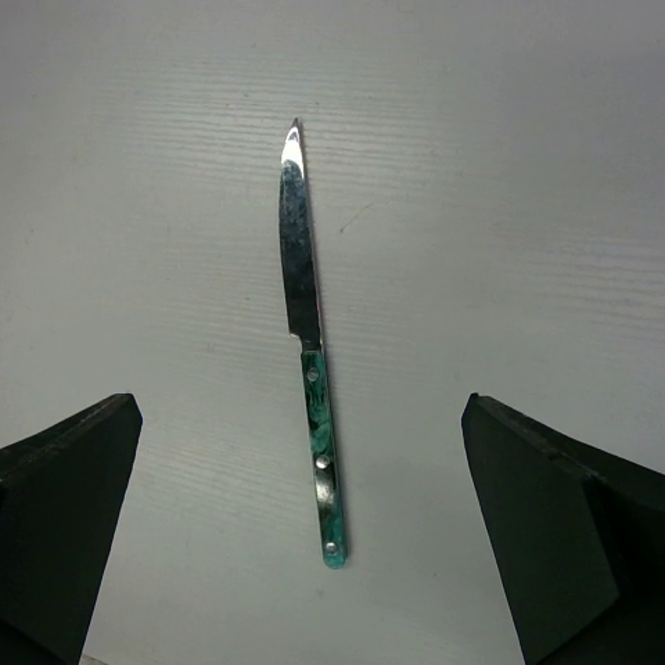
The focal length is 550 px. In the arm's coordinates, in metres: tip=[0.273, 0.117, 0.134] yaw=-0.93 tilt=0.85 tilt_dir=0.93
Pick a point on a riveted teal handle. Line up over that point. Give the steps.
Riveted teal handle: pixel (334, 546)
Where the gripper would land: (383, 358)
Gap right in the picture ≈ -0.024 m
Gap up in the picture ≈ -0.099 m
Picture right, in the arm's axes = (cos(yaw), sin(yaw)) = (cos(-0.93), sin(-0.93)) = (0.598, -0.802)
Picture up, in the arm's axes = (-sin(yaw), cos(yaw)) = (0.802, 0.598)
Move = gap right · picture right + gap up · picture up = -0.024 · (0.598, -0.802) + (-0.099) · (0.802, 0.598) = (-0.094, -0.040) m
New position = tip + move = (0.273, 0.117) + (-0.094, -0.040) = (0.179, 0.077) m
Length of the move = √((-0.094)² + (-0.040)²) = 0.102 m
Lined up already (within 0.02 m)? 0.102 ≥ 0.02, so no
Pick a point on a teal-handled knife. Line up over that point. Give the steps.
Teal-handled knife: pixel (297, 248)
Where the gripper would land: (383, 358)
Gap right in the picture ≈ -0.044 m
Gap up in the picture ≈ 0.056 m
Picture right, in the arm's axes = (cos(yaw), sin(yaw)) = (cos(-0.93), sin(-0.93)) = (0.598, -0.802)
Picture up, in the arm's axes = (-sin(yaw), cos(yaw)) = (0.802, 0.598)
Move = gap right · picture right + gap up · picture up = -0.044 · (0.598, -0.802) + 0.056 · (0.802, 0.598) = (0.019, 0.069) m
New position = tip + move = (0.273, 0.117) + (0.019, 0.069) = (0.292, 0.186) m
Length of the move = √(0.019² + 0.069²) = 0.072 m
Lined up already (within 0.02 m)? 0.072 ≥ 0.02, so no
